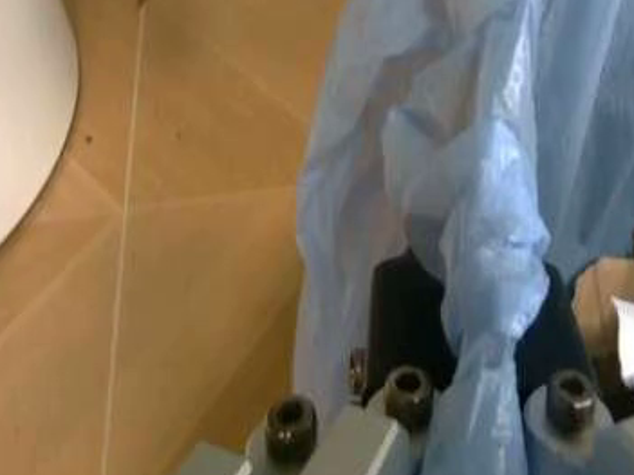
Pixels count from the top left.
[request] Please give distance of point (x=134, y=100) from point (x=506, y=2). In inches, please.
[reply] 19.7
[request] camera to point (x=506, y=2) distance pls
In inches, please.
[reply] 4.1
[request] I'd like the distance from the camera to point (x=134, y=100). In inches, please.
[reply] 22.1
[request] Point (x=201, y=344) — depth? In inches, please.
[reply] 17.9
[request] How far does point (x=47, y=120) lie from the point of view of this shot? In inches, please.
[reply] 20.0
